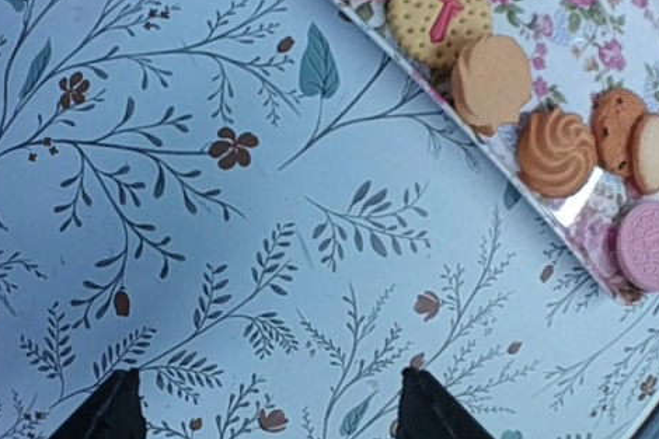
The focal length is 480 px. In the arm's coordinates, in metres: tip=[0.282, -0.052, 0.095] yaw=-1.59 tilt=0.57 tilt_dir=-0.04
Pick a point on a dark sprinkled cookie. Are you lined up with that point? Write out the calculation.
Dark sprinkled cookie: pixel (620, 107)
Going straight down, the gripper lands at: (269, 310)
Offset right in the image ≈ 0.170 m
Offset up in the image ≈ 0.083 m
Image right, in the arm's axes = (cos(yaw), sin(yaw)) = (cos(-1.59), sin(-1.59)) = (-0.019, -1.000)
Image up, in the arm's axes = (-sin(yaw), cos(yaw)) = (1.000, -0.019)
Move = offset right × image right + offset up × image up = 0.170 × (-0.019, -1.000) + 0.083 × (1.000, -0.019) = (0.080, -0.172) m
Target = tip + move = (0.282, -0.052) + (0.080, -0.172) = (0.362, -0.224) m
Length of the move = √(0.080² + (-0.172)²) = 0.190 m
Lined up (within 0.02 m)? 0.190 ≥ 0.02, so no
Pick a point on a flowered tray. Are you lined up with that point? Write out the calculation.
Flowered tray: pixel (599, 27)
Going straight down, the gripper lands at: (269, 310)
Offset right in the image ≈ 0.170 m
Offset up in the image ≈ 0.127 m
Image right, in the arm's axes = (cos(yaw), sin(yaw)) = (cos(-1.59), sin(-1.59)) = (-0.019, -1.000)
Image up, in the arm's axes = (-sin(yaw), cos(yaw)) = (1.000, -0.019)
Move = offset right × image right + offset up × image up = 0.170 × (-0.019, -1.000) + 0.127 × (1.000, -0.019) = (0.124, -0.172) m
Target = tip + move = (0.282, -0.052) + (0.124, -0.172) = (0.406, -0.224) m
Length of the move = √(0.124² + (-0.172)²) = 0.212 m
Lined up (within 0.02 m)? 0.212 ≥ 0.02, so no
